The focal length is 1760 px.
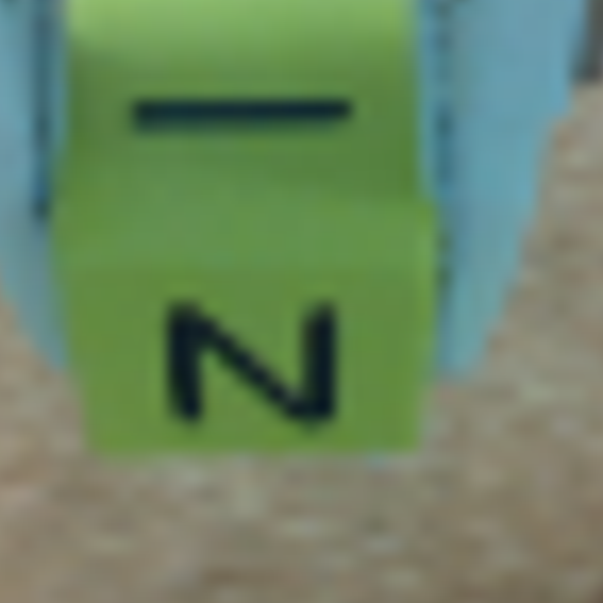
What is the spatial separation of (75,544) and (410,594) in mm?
54

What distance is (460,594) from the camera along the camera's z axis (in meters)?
0.280

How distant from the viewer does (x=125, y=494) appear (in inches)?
11.45

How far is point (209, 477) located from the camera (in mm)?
293

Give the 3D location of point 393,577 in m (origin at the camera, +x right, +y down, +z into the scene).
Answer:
(0.015, 0.044, 0.282)

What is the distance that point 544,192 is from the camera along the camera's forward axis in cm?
32.9

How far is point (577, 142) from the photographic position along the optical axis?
0.337m

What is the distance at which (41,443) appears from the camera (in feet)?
0.971

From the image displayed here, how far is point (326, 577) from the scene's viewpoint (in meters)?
0.282

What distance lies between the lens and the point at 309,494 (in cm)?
29.1

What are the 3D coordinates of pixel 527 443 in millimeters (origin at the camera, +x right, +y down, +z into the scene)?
(38, 24, 297)

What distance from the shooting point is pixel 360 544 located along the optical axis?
0.285m

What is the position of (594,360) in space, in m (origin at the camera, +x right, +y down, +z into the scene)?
(0.051, 0.010, 0.307)
